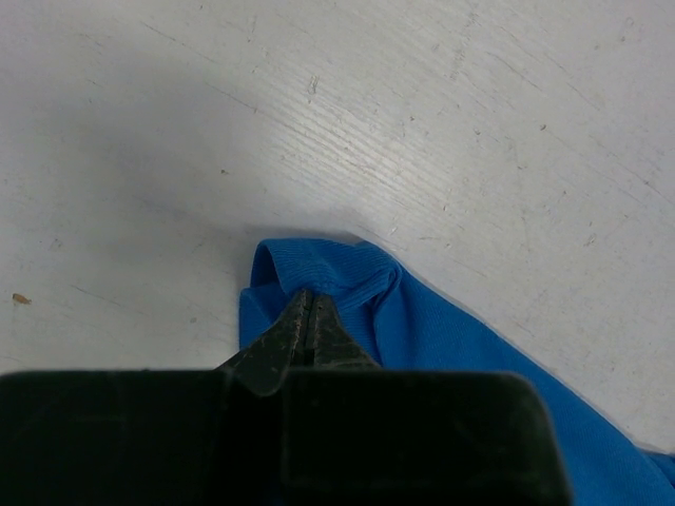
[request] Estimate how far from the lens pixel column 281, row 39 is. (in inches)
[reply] It's about 6.5in away.
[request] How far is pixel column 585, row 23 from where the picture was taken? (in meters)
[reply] It's about 0.187m away.
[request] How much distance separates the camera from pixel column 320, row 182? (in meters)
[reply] 0.185m, roughly.
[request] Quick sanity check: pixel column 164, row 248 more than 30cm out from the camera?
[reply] no
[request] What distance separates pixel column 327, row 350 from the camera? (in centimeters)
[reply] Roughly 9.2cm.
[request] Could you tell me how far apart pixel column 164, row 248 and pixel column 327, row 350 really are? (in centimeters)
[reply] Somewhere around 11.6cm.
